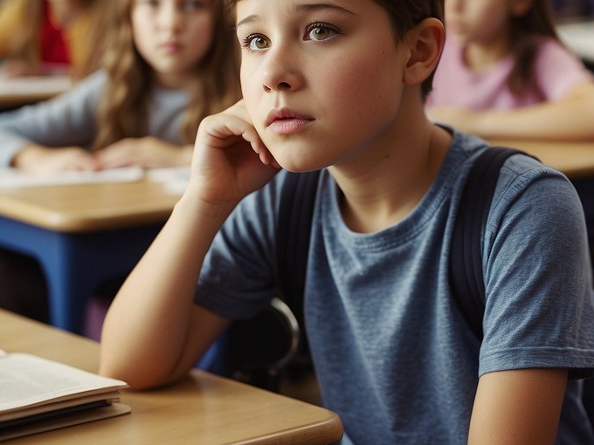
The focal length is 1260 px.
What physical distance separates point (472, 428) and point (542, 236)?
0.61 ft

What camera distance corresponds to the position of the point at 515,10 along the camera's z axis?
102 inches

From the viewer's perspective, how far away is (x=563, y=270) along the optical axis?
1.14 m

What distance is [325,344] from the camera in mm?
1336

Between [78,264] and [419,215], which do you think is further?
[78,264]

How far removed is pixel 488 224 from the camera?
1185 mm

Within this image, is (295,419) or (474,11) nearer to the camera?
(295,419)

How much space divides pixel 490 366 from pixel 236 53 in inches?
55.0

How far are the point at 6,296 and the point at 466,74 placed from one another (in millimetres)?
1062

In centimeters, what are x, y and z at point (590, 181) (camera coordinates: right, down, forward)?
(53, -7, 224)

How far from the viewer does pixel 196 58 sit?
2.42 m

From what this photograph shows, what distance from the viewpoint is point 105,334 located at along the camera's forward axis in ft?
4.23

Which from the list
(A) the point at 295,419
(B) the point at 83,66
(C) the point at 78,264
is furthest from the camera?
(B) the point at 83,66

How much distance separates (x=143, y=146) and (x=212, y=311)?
1037 millimetres

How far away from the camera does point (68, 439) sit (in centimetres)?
105

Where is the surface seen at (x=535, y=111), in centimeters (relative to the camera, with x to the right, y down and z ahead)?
(47, -22, 246)

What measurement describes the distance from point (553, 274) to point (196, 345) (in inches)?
15.0

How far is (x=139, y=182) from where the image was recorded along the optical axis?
219cm

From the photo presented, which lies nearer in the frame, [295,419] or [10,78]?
[295,419]

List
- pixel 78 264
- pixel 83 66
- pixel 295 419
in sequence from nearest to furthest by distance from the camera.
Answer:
pixel 295 419, pixel 78 264, pixel 83 66

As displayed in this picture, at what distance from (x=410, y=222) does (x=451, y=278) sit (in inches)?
2.7

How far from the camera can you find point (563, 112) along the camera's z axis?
2435 mm

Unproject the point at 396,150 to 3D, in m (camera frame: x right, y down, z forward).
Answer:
(0.10, -0.07, 1.23)
